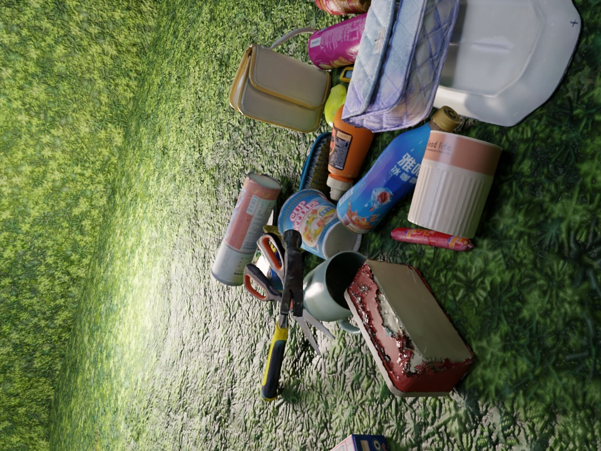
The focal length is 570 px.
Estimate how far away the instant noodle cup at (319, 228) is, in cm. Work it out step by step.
Edge pixels: (285, 201), (356, 251)
Real size parallel to the image plane: about 13.3 cm
Apparent size = sqrt((356 - 285)^2 + (251 - 201)^2) = 87 px
Distance = focal length * real size / apparent size = 570 * 13.3 / 87 = 87.1 cm
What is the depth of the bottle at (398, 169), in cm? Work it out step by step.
Edge pixels: (452, 109), (346, 227)
Real size parallel to the image plane: about 21.0 cm
Apparent size = sqrt((452 - 346)^2 + (227 - 109)^2) = 159 px
Distance = focal length * real size / apparent size = 570 * 21.0 / 159 = 75.3 cm
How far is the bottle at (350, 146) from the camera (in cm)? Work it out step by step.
Edge pixels: (344, 104), (329, 192)
Real size parallel to the image plane: about 13.8 cm
Apparent size = sqrt((344 - 329)^2 + (192 - 104)^2) = 89 px
Distance = focal length * real size / apparent size = 570 * 13.8 / 89 = 88.4 cm
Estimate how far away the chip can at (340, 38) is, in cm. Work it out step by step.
Edge pixels: (307, 51), (364, 30)
Real size parallel to the image plane: about 9.5 cm
Apparent size = sqrt((364 - 307)^2 + (51 - 30)^2) = 61 px
Distance = focal length * real size / apparent size = 570 * 9.5 / 61 = 88.8 cm
